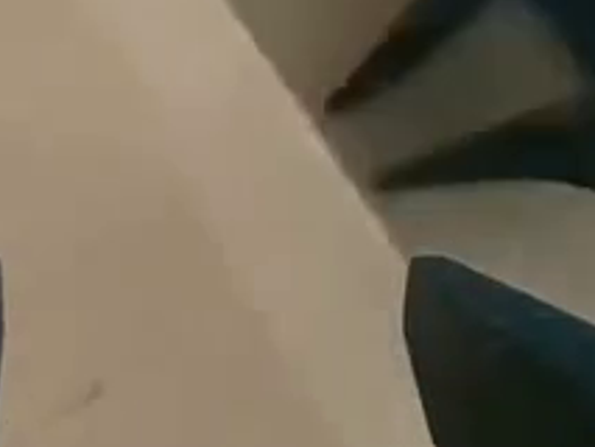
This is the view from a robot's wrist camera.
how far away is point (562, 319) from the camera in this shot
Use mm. Around 94 mm.
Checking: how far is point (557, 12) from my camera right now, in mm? Roughly 205 mm from the viewpoint.
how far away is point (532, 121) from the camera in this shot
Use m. The camera is 0.269 m from point (532, 121).
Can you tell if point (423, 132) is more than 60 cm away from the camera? no
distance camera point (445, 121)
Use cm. Point (445, 121) sits about 30.4 cm away.
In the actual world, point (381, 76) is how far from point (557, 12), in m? Roughly 0.091 m in a straight line.
